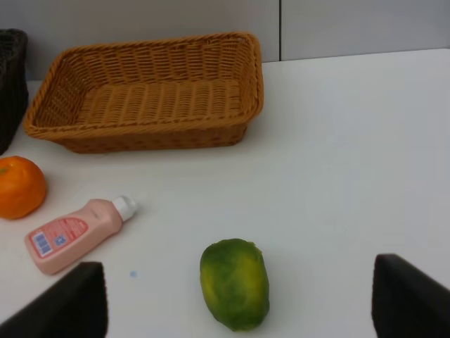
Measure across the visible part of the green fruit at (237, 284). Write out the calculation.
Real span ~ 5.6 cm
Edges: (203, 291), (267, 278)
Apparent span = sqrt((267 - 203)**2 + (291 - 278)**2) = 65 px
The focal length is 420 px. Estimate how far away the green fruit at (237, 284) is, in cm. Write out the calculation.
Distance from the camera = focal length * real span / apparent span = 420 * 5.6 / 65 = 36.2 cm
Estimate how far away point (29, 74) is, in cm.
72.7
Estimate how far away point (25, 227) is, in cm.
49.9
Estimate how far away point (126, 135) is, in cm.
52.4
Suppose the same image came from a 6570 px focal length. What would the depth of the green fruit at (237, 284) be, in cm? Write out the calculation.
Distance from the camera = focal length * real span / apparent span = 6570 * 5.6 / 65 = 566.0 cm
